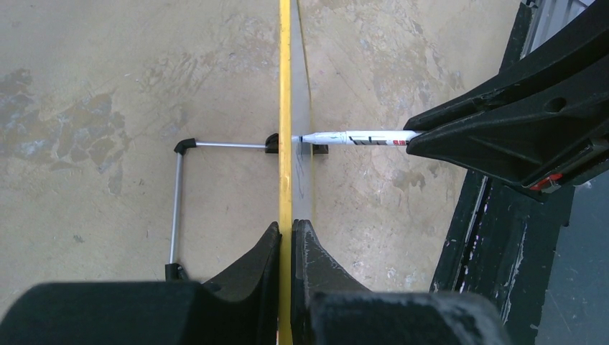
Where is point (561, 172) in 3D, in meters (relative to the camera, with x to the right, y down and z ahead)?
(0.154, -0.001, 0.186)

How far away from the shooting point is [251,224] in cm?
34.1

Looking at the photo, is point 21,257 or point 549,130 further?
point 21,257

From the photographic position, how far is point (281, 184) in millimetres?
136

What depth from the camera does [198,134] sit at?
13.83 inches

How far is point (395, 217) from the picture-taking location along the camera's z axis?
1.243ft

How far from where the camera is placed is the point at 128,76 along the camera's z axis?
34.9 cm

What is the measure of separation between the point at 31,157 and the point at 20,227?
0.229 ft

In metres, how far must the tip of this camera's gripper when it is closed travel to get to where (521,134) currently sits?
0.147

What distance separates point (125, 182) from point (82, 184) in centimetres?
4.1

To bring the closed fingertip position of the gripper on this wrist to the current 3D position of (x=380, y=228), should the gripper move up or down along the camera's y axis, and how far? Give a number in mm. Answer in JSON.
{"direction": "down", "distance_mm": 40}

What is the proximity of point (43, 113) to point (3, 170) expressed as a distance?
0.222 feet

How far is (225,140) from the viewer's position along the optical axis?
1.169 feet

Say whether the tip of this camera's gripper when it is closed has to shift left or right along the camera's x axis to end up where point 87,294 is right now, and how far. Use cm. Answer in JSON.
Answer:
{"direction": "left", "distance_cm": 1.6}

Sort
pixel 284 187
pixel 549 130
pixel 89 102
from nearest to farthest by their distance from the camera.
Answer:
pixel 284 187
pixel 549 130
pixel 89 102

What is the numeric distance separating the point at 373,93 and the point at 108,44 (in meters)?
0.326

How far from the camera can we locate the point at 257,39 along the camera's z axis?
395 mm

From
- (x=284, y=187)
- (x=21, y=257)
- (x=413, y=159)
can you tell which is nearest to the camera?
(x=284, y=187)

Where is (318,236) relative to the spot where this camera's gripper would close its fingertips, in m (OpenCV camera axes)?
(0.018, 0.046, 0.205)

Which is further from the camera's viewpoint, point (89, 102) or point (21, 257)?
point (89, 102)

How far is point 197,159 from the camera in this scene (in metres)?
0.344

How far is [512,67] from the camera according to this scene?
18.3 cm

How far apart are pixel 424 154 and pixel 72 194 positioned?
33.6 centimetres

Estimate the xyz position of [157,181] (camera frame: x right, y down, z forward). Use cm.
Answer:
(-16.3, 0.7, 33.0)

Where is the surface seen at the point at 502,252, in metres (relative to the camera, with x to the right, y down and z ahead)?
(0.248, 0.099, 0.392)

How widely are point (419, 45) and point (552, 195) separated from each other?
28.2 cm

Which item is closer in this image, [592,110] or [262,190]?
[592,110]
